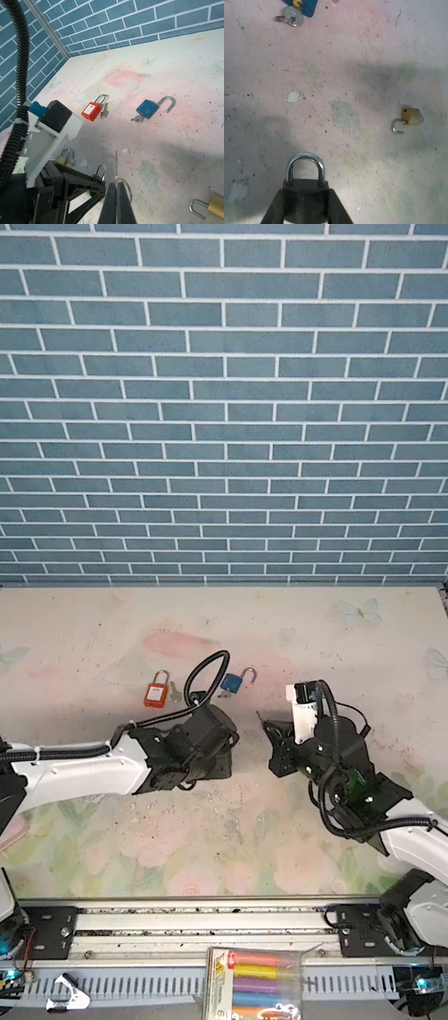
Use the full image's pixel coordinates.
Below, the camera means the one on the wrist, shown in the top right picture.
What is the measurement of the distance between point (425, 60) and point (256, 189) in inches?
10.80

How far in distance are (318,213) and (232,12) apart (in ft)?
0.561

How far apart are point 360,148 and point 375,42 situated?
12.8cm

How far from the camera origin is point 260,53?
110 mm

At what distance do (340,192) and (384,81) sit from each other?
5.50 inches

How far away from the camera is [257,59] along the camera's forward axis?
108 mm

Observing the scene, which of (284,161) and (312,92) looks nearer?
(284,161)

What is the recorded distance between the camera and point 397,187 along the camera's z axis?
0.586 ft

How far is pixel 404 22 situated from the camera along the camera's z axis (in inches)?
8.60

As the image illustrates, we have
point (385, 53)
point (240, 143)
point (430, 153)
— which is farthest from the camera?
point (430, 153)

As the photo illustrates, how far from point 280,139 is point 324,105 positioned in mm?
58

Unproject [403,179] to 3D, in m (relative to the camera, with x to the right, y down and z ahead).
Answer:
(0.084, 0.084, 0.185)

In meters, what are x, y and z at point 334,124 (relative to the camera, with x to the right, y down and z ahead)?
(-0.003, 0.014, 0.141)

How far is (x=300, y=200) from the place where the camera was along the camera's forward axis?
0.244 feet

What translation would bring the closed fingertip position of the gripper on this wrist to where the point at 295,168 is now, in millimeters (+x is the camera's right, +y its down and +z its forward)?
(-15, -6, 27)

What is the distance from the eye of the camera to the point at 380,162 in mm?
169

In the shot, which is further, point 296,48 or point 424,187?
point 424,187

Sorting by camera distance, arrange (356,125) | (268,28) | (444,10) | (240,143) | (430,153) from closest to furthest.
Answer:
(240,143) < (268,28) < (356,125) < (430,153) < (444,10)

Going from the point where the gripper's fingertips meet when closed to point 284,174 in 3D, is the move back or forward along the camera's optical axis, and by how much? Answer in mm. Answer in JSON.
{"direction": "forward", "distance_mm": 20}

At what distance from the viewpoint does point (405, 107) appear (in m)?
0.200

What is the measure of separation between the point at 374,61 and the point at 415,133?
11.0 centimetres

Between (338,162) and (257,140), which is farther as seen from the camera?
(338,162)

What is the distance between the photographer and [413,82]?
0.705 ft

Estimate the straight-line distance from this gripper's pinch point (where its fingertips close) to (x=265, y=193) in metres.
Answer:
0.041

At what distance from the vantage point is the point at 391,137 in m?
0.182

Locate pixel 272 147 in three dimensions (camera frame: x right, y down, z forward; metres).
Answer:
(-0.059, 0.031, 0.104)

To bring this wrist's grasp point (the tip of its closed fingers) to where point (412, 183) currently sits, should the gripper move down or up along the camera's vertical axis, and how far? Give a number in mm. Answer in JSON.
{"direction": "down", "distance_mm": 32}
